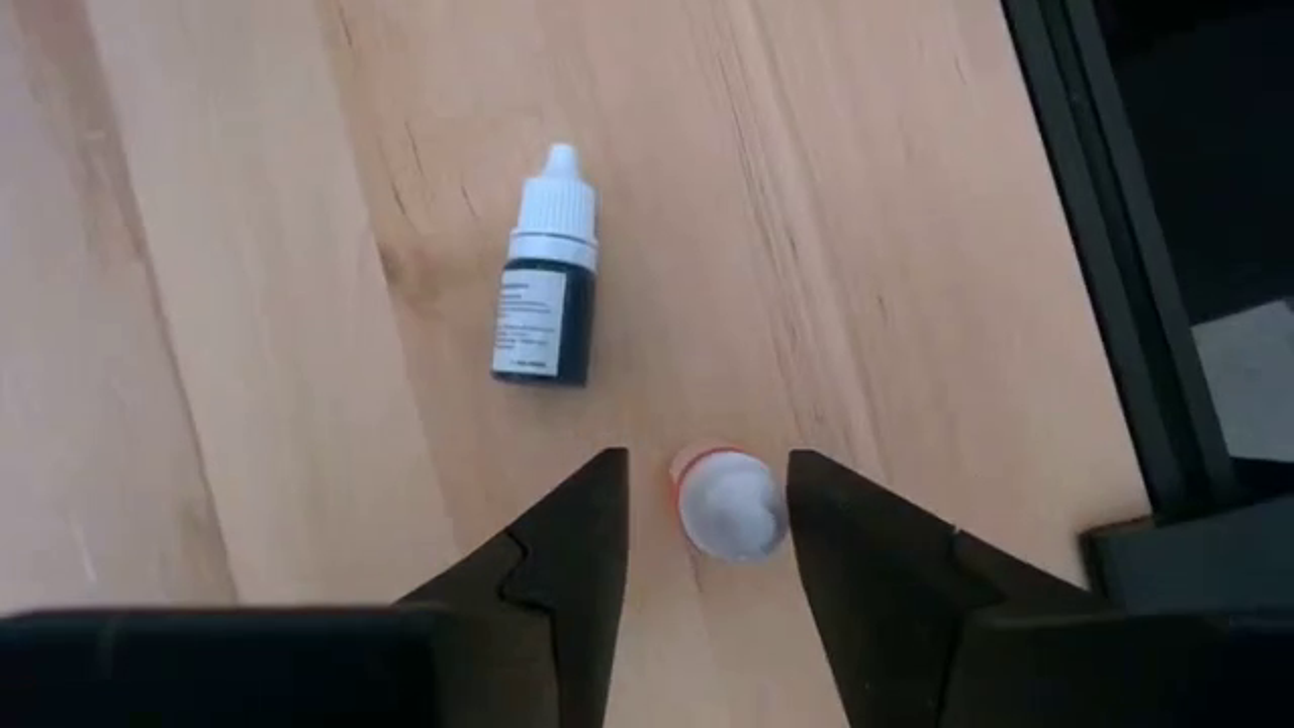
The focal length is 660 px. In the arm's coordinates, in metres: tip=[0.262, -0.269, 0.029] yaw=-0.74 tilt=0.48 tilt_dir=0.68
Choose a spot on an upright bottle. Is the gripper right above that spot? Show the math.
Upright bottle: at (722, 502)
Where the gripper would land: (712, 484)
Error right in the picture ≈ 0.001 m
Error up in the picture ≈ -0.002 m
Picture right, in the arm's axes = (cos(yaw), sin(yaw)) = (cos(-0.74), sin(-0.74)) = (0.738, -0.674)
Picture up, in the arm's axes = (-sin(yaw), cos(yaw)) = (0.674, 0.738)
Move = error right × picture right + error up × picture up = 0.001 × (0.738, -0.674) + (-0.002) × (0.674, 0.738) = (-0.001, -0.002) m
Target = tip + move = (0.262, -0.269) + (-0.001, -0.002) = (0.261, -0.271) m
Distance to move = √((-0.001)² + (-0.002)²) = 0.002 m
Lined up (within 0.02 m)? 0.002 < 0.02, so yes
